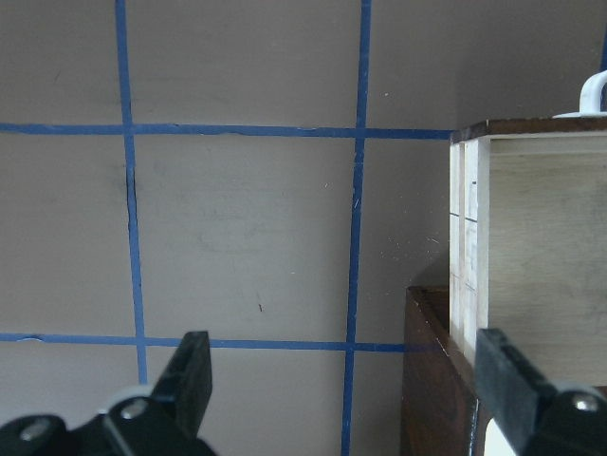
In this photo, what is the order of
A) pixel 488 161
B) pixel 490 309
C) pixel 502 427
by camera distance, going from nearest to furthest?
pixel 502 427 < pixel 488 161 < pixel 490 309

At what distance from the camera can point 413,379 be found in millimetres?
457

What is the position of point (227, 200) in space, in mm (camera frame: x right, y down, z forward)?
(-89, -28, 471)

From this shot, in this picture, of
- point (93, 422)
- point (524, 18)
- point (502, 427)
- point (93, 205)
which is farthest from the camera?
point (93, 205)

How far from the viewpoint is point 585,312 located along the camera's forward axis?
35.7 cm

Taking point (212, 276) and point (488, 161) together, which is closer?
point (488, 161)

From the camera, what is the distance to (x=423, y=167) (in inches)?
18.14

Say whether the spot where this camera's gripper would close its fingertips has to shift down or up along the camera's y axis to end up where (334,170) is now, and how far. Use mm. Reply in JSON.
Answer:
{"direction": "up", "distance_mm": 98}

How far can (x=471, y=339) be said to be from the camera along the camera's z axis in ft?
1.050

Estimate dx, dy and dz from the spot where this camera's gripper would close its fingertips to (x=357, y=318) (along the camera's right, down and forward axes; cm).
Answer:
(4.0, 6.4, 33.7)

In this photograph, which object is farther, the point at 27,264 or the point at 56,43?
the point at 27,264

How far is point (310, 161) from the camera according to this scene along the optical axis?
1.514ft

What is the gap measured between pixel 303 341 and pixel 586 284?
28.6 cm

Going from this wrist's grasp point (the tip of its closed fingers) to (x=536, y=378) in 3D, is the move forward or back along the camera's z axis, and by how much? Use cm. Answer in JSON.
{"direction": "back", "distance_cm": 5.0}

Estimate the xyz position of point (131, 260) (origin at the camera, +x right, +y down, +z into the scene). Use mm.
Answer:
(-197, 37, 486)

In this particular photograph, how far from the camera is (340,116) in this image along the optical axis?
1.481ft

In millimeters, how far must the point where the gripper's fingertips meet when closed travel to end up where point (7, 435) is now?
101

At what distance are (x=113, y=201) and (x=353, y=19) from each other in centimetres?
31.0

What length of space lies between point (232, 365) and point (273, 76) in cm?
32.1

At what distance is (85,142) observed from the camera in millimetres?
460

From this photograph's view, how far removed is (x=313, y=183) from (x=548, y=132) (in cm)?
24.0

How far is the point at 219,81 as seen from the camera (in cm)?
44.6

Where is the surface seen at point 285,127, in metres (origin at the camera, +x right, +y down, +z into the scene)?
(-0.027, -0.102, 0.455)

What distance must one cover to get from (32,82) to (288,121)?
0.263 meters

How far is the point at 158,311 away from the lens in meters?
0.498

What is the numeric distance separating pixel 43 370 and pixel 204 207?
278mm

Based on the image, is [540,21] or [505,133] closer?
[505,133]
